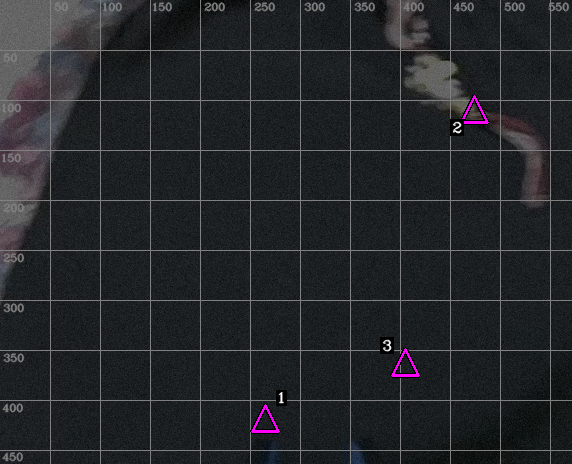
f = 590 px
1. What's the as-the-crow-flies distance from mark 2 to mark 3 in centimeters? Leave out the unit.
15.6
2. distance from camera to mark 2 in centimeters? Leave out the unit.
28.8
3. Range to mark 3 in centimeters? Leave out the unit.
19.3
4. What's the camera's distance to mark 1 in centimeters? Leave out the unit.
18.2
